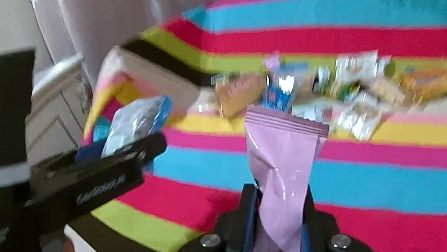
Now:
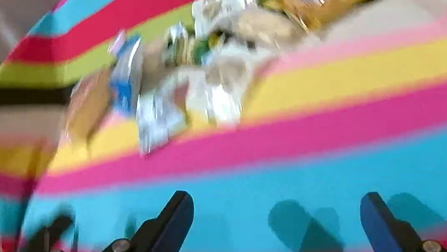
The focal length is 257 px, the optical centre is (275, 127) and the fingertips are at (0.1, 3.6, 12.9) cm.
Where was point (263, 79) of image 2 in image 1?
[384, 122]
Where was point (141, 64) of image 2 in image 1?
[300, 85]
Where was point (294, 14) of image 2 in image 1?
[408, 90]
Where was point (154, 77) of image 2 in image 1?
[303, 97]
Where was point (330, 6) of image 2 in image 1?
[430, 90]
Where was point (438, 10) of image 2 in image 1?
out of view
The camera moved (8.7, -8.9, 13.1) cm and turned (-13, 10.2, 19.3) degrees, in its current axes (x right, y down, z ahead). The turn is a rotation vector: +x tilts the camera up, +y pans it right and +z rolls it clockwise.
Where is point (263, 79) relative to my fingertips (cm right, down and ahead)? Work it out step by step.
In image 1: (384, 122)
Lens distortion: too large to triangulate
Depth by eye ≈ 23.2 cm
Right of the camera = (x - centre x) × depth / focal length = (263 - 275) × 23.2 / 257 = -1.1 cm
Down from the camera = (y - centre y) × depth / focal length = (79 - 127) × 23.2 / 257 = -4.3 cm
From the fingertips = (right, down, depth) - fingertips = (-1.1, -4.3, 23.2) - (0.1, 3.6, 12.9) = (-1.2, -7.9, 10.3) cm
Between the fingers? no
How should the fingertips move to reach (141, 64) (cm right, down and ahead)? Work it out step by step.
In image 1: (300, 85)
Lens distortion: too large to triangulate
Depth by eye ≈ 27.7 cm
Right of the camera ≈ -16.5 cm
Down from the camera ≈ -7.8 cm
From the fingertips = (right, down, depth) - fingertips = (-16.5, -7.8, 27.7) - (0.1, 3.6, 12.9) = (-16.6, -11.4, 14.8) cm
Between the fingers? no
